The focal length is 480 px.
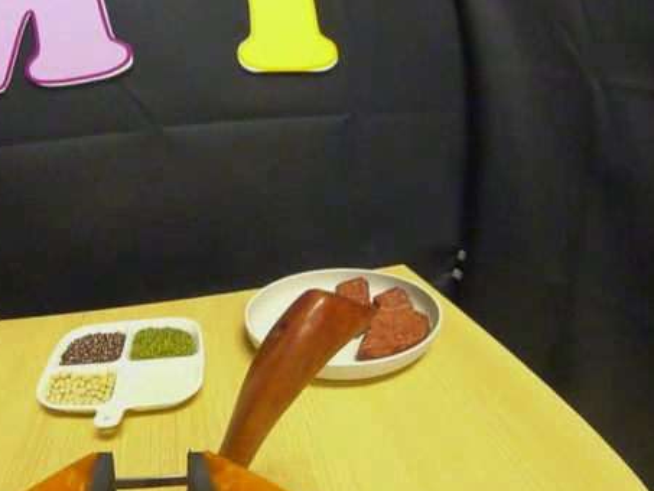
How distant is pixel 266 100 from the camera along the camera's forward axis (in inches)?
24.65

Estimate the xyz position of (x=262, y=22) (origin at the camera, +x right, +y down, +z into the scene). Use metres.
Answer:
(-0.065, -0.359, 0.591)

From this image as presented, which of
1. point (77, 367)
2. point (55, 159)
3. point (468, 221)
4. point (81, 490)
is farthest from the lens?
point (468, 221)

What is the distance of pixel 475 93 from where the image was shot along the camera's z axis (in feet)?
2.448

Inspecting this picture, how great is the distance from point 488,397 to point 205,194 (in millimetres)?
473

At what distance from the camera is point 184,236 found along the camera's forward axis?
63.7 cm

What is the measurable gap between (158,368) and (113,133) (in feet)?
1.216

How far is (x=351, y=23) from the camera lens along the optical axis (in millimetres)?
644

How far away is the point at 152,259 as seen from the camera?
0.630 meters

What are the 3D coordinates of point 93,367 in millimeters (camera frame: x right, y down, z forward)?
(-214, 135, 381)

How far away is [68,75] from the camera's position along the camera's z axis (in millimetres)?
507

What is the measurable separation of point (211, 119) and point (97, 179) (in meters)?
0.186

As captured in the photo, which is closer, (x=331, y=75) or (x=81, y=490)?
(x=81, y=490)

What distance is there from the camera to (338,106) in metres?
0.672

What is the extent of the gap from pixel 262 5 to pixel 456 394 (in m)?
0.598

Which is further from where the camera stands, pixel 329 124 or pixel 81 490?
pixel 329 124

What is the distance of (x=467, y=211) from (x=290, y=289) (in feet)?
1.460

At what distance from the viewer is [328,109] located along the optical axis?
66.8 centimetres

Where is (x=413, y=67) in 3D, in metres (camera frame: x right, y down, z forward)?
(0.167, -0.320, 0.707)

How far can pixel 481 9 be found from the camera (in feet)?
2.201

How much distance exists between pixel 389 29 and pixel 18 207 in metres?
0.652

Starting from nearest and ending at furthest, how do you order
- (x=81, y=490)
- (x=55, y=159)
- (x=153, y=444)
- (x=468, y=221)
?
(x=81, y=490) < (x=153, y=444) < (x=55, y=159) < (x=468, y=221)
